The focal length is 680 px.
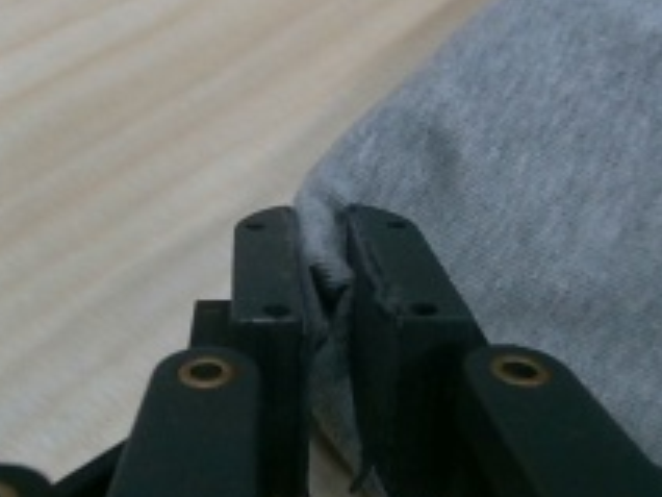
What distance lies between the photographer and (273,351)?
0.074 m

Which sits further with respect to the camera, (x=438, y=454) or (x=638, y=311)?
(x=638, y=311)

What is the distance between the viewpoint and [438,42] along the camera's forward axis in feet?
0.521

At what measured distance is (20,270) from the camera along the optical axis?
4.43 inches

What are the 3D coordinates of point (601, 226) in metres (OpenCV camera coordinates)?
(0.045, -0.004, 0.119)

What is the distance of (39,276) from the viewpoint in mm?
113

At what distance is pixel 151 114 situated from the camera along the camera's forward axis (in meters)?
0.133

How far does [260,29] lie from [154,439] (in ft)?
0.367

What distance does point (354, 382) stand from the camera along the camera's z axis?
8.9 cm

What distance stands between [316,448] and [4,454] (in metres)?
0.048

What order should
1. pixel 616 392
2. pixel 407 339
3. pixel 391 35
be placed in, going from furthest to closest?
pixel 391 35 → pixel 616 392 → pixel 407 339

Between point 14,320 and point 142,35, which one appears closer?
point 14,320

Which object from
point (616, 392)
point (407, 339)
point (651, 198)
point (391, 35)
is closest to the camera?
point (407, 339)

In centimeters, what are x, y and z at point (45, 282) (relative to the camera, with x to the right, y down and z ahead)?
(-4.9, 0.6, 11.2)

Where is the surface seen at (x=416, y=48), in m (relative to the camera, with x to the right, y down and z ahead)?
(0.019, -0.046, 0.156)

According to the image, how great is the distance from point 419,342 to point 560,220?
5.4 cm

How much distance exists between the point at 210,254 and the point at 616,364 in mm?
67

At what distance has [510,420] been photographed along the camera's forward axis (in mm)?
65

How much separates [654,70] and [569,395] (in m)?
0.095

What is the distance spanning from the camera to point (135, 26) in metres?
0.143

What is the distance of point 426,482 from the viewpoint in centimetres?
7.8

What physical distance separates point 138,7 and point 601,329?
113mm

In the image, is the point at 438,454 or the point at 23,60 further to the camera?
the point at 23,60
